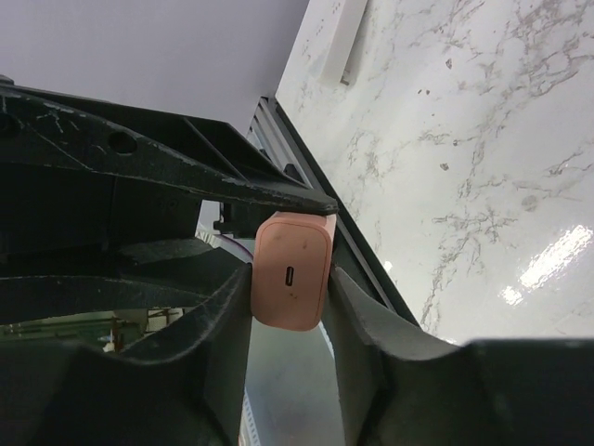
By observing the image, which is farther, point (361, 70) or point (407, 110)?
point (361, 70)

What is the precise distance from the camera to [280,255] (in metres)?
0.130

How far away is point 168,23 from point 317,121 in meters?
0.310

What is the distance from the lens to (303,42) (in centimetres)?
62.0

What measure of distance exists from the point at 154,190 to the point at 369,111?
364 mm

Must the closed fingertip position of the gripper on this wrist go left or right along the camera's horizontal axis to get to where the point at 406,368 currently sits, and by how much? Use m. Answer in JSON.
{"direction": "right", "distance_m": 0.016}

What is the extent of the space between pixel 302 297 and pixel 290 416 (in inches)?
22.45

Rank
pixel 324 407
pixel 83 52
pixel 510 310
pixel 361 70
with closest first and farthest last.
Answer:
pixel 510 310 → pixel 361 70 → pixel 324 407 → pixel 83 52

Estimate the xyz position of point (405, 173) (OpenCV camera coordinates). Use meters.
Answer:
(0.125, -0.058, 0.414)

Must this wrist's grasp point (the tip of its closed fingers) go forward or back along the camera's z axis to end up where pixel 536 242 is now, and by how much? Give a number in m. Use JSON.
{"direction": "forward", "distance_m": 0.140}

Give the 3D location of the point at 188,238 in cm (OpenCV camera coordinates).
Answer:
(-5.7, 0.8, 19.6)

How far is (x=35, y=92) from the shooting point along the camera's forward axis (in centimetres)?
11.6

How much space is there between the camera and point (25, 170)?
128mm

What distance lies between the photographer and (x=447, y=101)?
366mm

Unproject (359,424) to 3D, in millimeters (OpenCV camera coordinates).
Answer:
(14, 44, 79)

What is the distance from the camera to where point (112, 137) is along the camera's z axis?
0.409 ft

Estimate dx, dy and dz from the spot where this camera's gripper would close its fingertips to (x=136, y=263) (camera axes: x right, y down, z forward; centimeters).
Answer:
(-6.5, -0.4, 0.5)

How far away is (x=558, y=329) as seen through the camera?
0.274m

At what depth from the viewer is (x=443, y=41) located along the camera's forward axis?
1.224 feet

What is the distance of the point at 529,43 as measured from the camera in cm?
29.9

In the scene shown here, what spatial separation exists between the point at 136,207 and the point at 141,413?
0.429 ft

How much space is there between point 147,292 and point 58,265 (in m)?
0.034

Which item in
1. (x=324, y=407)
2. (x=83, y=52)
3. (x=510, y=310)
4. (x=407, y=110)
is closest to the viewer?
(x=510, y=310)

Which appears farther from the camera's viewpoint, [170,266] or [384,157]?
[384,157]

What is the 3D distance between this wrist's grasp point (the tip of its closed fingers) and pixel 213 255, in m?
0.051

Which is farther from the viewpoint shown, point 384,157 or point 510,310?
point 384,157

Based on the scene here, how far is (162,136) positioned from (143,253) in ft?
0.174
